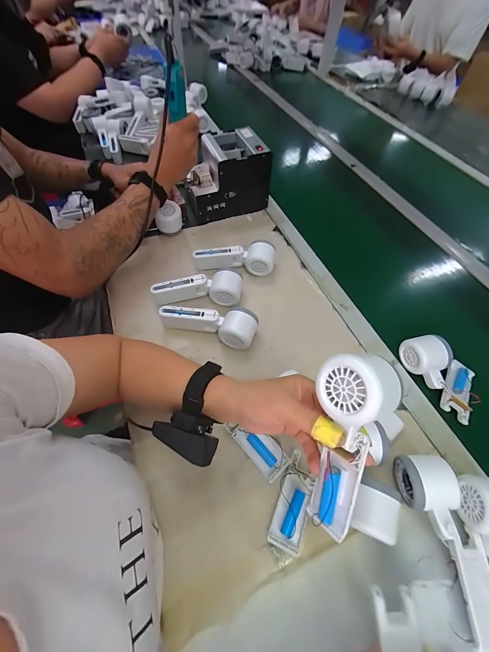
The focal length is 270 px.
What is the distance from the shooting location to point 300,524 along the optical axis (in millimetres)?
350

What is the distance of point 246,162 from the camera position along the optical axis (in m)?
0.536

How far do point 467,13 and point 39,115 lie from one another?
67.67 inches

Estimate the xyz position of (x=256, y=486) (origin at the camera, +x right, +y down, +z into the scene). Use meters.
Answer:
(0.015, 0.208, 0.373)

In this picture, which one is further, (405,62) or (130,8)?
(130,8)

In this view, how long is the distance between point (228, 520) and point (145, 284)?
0.405 meters

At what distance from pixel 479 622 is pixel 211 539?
0.961ft

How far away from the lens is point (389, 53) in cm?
114.6

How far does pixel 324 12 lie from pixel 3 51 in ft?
5.520

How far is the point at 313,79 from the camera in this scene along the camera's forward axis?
46.67 inches

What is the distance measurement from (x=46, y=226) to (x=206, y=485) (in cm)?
42.6

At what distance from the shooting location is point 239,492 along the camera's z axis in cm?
37.1

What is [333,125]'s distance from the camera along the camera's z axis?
4.959 feet

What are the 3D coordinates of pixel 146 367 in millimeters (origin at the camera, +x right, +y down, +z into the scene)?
(-125, 49, 344)

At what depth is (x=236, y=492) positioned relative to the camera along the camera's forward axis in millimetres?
370

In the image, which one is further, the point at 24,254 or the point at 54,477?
the point at 24,254

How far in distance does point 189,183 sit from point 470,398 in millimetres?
663

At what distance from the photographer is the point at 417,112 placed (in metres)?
1.026

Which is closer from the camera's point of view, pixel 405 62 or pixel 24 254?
pixel 24 254

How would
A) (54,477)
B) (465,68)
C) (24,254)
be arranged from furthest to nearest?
(465,68)
(24,254)
(54,477)

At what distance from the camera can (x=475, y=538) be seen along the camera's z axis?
13.16 inches

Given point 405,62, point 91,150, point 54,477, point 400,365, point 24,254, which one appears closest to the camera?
point 54,477

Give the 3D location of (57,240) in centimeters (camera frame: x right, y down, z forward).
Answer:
(-27.1, -12.7, 37.8)
